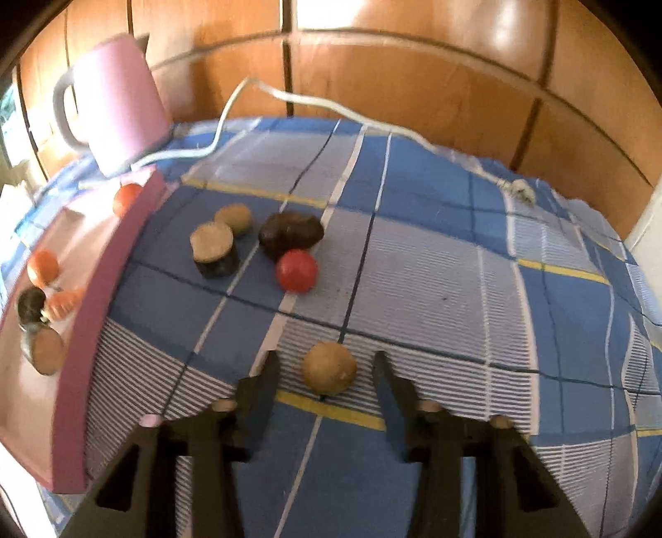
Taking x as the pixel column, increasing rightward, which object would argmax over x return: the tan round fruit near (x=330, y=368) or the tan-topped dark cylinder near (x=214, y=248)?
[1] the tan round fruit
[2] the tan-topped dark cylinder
1
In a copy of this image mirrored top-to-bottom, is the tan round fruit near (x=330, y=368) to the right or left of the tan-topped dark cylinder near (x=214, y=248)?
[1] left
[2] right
2
